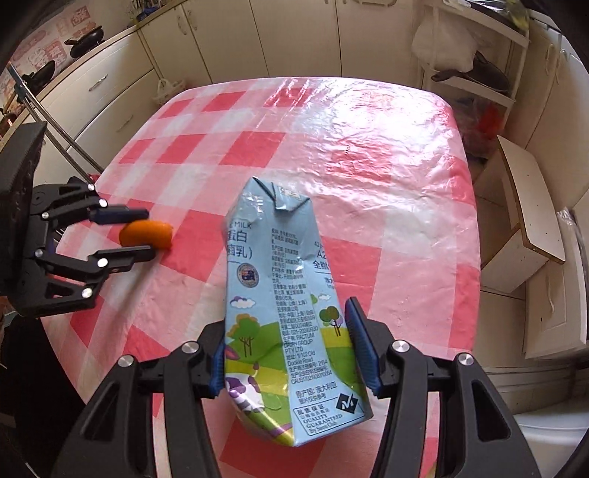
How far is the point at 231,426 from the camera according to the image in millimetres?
100

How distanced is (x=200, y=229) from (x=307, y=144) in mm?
127

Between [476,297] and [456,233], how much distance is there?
0.165ft

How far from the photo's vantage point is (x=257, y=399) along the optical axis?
63 mm

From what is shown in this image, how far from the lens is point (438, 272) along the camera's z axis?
0.129 m

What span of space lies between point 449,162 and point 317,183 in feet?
0.433

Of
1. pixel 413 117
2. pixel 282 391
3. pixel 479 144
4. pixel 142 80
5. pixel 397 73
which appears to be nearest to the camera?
pixel 282 391

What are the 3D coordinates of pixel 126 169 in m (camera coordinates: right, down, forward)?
(-0.248, -0.106, 0.261)

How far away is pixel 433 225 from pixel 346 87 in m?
0.230

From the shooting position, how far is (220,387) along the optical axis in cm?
6.5

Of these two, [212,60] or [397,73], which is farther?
[212,60]

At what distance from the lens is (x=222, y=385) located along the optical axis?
0.219ft

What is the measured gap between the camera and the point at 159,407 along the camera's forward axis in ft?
0.351

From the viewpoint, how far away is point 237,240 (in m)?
0.093

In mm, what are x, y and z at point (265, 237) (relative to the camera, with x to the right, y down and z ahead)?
(-13, -1, 99)

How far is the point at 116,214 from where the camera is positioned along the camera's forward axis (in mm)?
159

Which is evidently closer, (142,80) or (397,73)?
(397,73)

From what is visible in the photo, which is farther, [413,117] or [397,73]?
[397,73]

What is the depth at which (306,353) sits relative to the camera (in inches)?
3.20

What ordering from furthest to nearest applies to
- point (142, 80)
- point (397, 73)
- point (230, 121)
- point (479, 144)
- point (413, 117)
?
point (142, 80), point (397, 73), point (479, 144), point (230, 121), point (413, 117)

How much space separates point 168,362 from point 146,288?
123 mm

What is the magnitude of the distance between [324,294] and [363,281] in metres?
0.047

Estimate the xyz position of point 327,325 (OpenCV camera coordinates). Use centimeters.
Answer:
(1.4, 3.7, 9.2)
